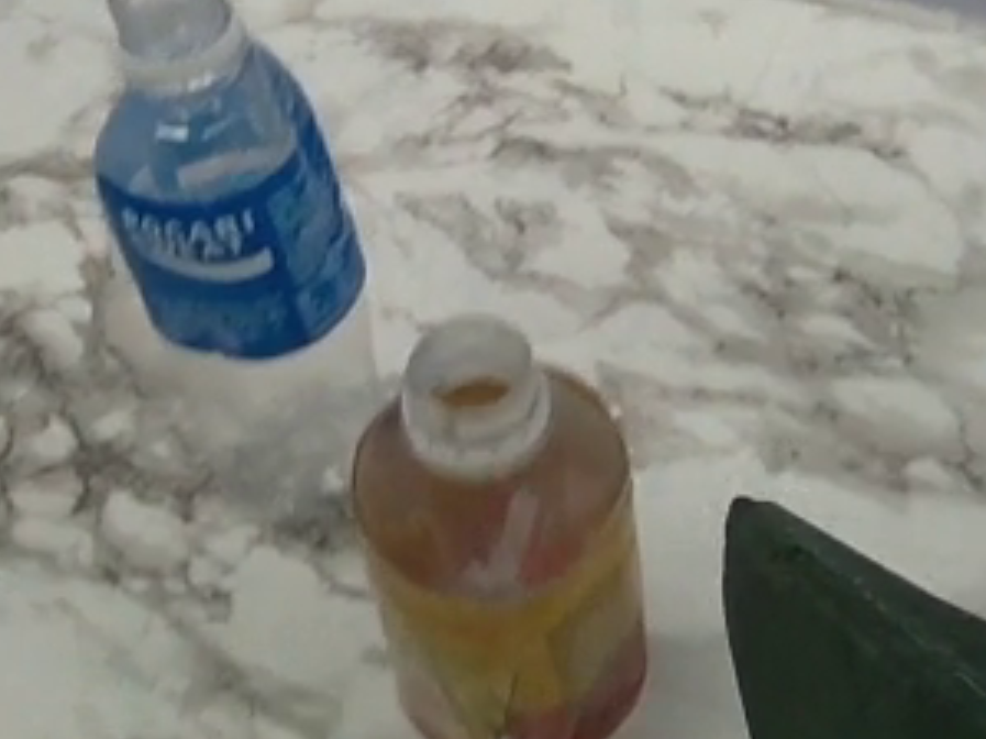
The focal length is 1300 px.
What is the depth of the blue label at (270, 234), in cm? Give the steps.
True span ≈ 6.0 cm
Edges: (140, 289), (343, 204)
Apparent span = √((343 - 140)² + (289 - 204)²) = 220 px
Distance = focal length · true span / apparent span = 1300 · 6.0 / 220 = 35.5 cm
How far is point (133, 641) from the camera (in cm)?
43.8
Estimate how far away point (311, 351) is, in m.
0.38
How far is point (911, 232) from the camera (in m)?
0.49
